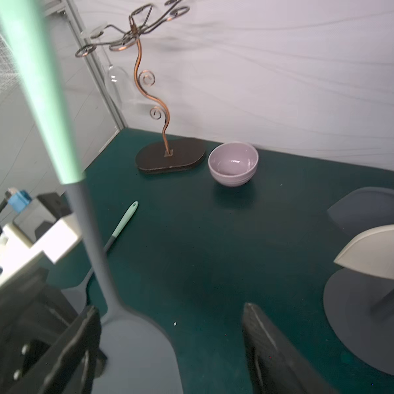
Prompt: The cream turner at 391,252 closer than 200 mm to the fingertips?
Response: no

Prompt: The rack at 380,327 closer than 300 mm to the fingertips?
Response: no

